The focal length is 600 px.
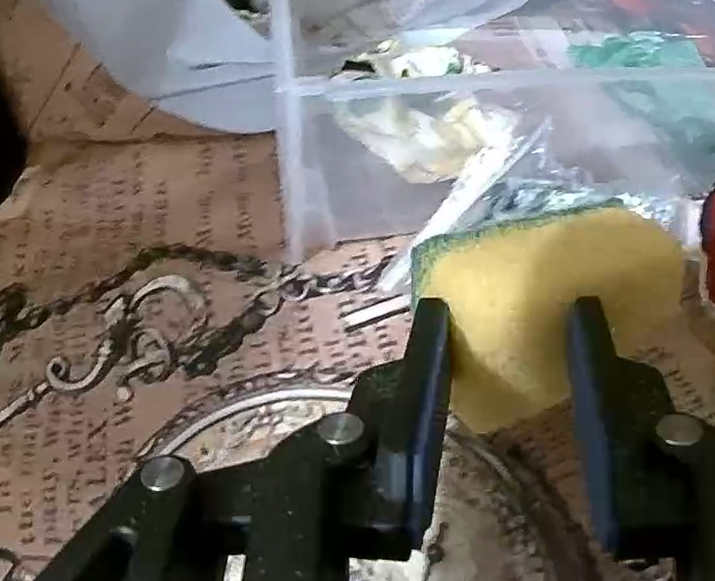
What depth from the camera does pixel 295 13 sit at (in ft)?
0.972

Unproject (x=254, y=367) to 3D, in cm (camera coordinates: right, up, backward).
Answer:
(-3.4, -2.6, -19.2)

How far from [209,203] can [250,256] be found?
3.7 cm

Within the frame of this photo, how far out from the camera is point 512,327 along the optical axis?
0.367 ft

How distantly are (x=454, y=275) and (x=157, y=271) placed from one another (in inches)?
5.33

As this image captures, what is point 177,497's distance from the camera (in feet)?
0.251

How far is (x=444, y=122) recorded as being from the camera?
0.583ft

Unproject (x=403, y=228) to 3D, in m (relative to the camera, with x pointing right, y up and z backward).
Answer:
(0.017, 0.023, -0.221)

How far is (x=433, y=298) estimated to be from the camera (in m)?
0.122

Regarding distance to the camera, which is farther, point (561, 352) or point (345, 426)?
point (561, 352)

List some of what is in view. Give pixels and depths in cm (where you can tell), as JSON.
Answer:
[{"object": "bench", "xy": [27, 220], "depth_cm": 23.0}, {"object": "yellow sponge", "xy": [551, 288], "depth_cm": 11.4}, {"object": "clear plastic box", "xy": [308, 141]}]

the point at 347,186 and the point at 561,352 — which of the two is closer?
the point at 561,352

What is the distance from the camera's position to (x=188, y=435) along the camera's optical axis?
17.5 cm

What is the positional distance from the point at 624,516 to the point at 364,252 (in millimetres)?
163

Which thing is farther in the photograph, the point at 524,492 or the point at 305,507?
the point at 524,492

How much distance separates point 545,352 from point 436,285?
0.085 feet

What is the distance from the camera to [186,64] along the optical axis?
278 mm

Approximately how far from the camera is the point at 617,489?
0.071 m
